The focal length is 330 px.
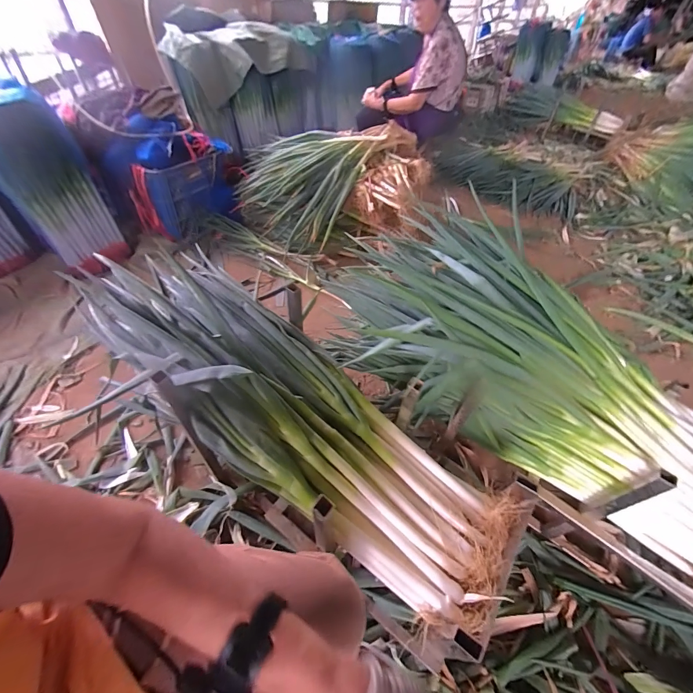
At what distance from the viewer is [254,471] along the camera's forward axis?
593mm

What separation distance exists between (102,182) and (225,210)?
0.475m

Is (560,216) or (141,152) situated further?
(560,216)

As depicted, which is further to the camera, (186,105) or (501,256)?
(186,105)

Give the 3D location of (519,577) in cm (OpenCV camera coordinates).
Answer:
(38.7, 51.6, 73.2)

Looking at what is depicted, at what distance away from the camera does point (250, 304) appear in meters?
0.756

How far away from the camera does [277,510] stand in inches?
26.44

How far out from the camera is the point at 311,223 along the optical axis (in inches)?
60.39

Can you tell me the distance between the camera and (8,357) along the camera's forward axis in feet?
3.380

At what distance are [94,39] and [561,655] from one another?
2.239 metres

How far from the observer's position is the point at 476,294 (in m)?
0.644

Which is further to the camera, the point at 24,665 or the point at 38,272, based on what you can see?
the point at 38,272

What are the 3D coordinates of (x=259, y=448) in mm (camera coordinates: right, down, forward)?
(-159, 185, 596)

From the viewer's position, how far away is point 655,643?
0.659 meters

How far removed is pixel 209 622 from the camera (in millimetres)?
270

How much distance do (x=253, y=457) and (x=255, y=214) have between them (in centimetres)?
131.2

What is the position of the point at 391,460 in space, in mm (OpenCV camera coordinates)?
(91, 228, 656)

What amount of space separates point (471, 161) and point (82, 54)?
2.007 metres

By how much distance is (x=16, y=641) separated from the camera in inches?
10.60

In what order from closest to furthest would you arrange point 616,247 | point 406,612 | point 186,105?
point 406,612, point 186,105, point 616,247

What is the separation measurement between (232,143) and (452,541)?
1.868 metres

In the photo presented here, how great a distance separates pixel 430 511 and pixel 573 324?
17.88 inches

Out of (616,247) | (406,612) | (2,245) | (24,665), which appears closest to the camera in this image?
(24,665)
